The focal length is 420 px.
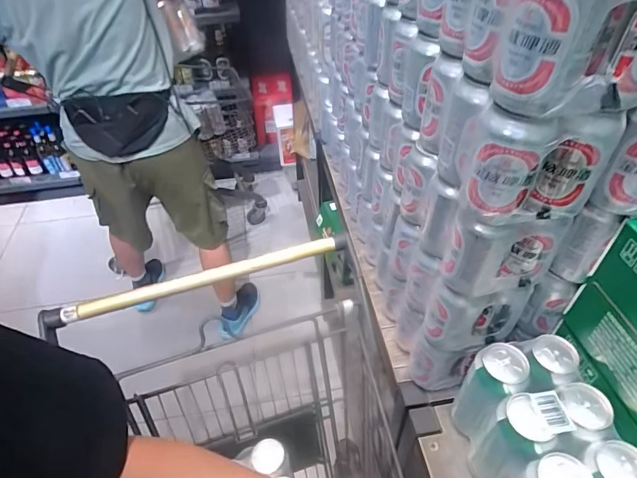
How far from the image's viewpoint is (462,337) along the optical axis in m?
0.551

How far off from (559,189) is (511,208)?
48 mm

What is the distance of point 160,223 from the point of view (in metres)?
1.948

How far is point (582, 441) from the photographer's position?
46.3cm

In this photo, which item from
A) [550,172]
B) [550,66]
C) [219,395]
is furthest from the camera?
[219,395]

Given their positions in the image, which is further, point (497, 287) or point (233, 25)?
point (233, 25)

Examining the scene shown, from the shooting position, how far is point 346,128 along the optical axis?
3.111ft

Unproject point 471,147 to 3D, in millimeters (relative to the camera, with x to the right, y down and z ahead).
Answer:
(148, -89, 409)

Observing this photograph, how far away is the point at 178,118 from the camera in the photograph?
3.752 ft

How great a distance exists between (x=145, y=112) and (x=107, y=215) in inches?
17.86

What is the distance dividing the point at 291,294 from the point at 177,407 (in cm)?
117.5

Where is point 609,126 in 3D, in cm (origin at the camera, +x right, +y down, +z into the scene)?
(25.0, -9.7, 36.4)

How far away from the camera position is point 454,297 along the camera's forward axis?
0.512m

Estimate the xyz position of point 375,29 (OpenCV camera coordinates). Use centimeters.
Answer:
(8.8, -32.3, 65.1)

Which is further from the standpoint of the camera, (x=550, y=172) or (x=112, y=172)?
(x=112, y=172)

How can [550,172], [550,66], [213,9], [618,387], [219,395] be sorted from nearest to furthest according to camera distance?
[550,66] → [550,172] → [618,387] → [219,395] → [213,9]

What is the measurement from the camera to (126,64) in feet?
3.526

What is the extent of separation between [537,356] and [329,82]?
83.0cm

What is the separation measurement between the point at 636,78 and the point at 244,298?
154.0cm

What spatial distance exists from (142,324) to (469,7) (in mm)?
1606

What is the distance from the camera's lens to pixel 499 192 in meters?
0.392

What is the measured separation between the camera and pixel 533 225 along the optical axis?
460mm
